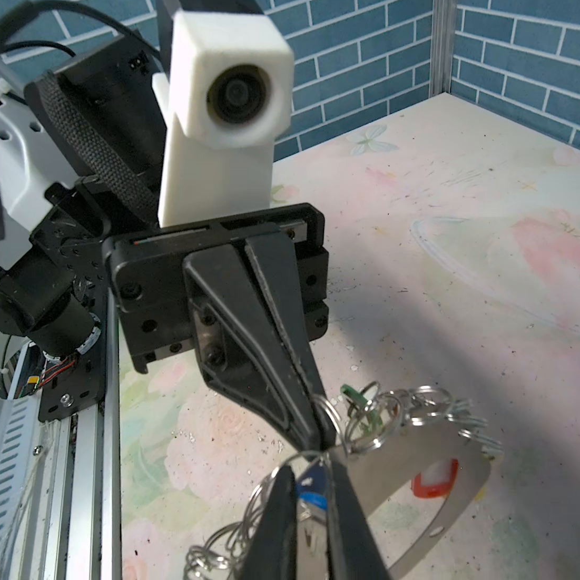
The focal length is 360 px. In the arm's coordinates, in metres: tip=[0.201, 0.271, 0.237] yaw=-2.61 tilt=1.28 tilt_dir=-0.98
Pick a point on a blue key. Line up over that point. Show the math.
Blue key: pixel (312, 487)
Spot straight below the gripper: below the picture
Error right in the picture ≈ 0.006 m
Error up in the picture ≈ -0.006 m (measured in the arm's xy plane; from this camera angle, the point appears above the landing spot)
Picture right, in the arm's axes = (cos(yaw), sin(yaw)) = (cos(-2.61), sin(-2.61)) = (-0.862, -0.507)
Picture up, in the arm's axes = (-sin(yaw), cos(yaw)) = (0.507, -0.862)
Move = error right × picture right + error up × picture up = 0.006 × (-0.862, -0.507) + (-0.006) × (0.507, -0.862) = (-0.008, 0.002) m
Goal = tip + move = (0.201, 0.271) + (-0.008, 0.002) = (0.193, 0.273) m
Length of the move = √((-0.008)² + 0.002²) = 0.008 m
Lined up before the move (within 0.02 m)? 0.008 < 0.02, so yes
